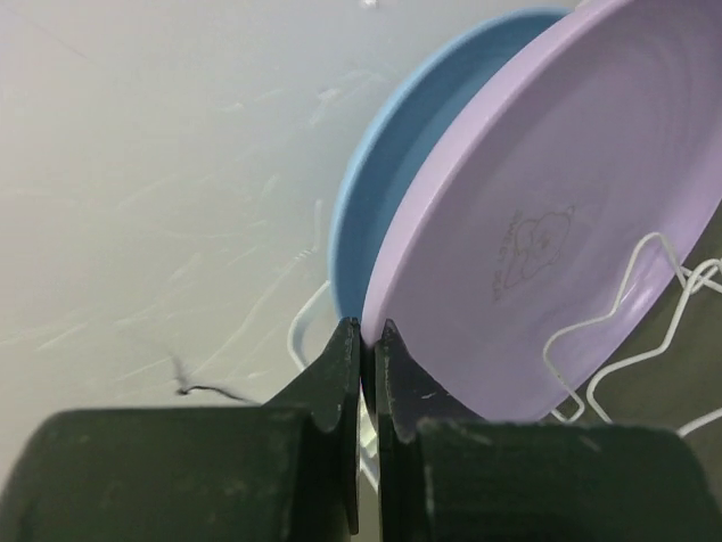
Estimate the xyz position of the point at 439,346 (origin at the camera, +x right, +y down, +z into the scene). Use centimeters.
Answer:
(2.9, 2.8, 16.6)

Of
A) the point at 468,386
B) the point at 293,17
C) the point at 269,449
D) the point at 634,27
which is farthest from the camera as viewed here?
the point at 293,17

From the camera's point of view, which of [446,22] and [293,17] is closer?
[293,17]

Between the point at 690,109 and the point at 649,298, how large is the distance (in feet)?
0.31

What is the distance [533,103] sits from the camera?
0.417 ft

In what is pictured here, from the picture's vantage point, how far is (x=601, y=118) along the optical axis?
0.487 feet

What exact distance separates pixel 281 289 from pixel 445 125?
156 mm

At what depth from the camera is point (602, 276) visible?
0.21 metres

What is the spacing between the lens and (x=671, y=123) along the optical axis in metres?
0.17

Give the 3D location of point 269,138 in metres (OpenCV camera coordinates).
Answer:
(-0.050, -0.073, 0.245)

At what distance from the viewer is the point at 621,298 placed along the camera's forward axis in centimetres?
21.9

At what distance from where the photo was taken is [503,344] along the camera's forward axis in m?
0.20

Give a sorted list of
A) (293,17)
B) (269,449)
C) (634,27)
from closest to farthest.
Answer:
1. (269,449)
2. (634,27)
3. (293,17)

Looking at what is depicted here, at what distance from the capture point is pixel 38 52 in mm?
181

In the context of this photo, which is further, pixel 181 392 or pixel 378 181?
pixel 181 392

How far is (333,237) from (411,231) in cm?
8.4

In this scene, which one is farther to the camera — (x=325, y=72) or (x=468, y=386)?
(x=325, y=72)

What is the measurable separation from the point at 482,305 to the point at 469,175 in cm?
6.1

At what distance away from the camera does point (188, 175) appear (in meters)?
0.23

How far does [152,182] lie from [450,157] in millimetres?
176

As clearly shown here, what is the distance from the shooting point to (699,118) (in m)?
0.17

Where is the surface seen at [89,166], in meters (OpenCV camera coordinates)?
(-0.129, -0.049, 0.211)

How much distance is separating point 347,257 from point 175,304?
13.1 cm
